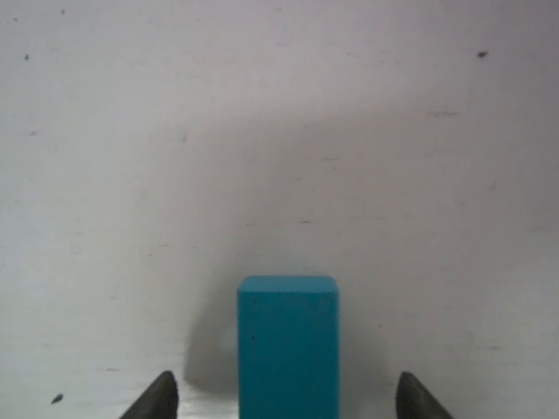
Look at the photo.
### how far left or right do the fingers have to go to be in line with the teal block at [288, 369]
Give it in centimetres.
0.2 to the right

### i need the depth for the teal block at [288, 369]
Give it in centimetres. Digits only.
8.7

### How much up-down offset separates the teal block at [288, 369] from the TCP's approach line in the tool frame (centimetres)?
1.3 up

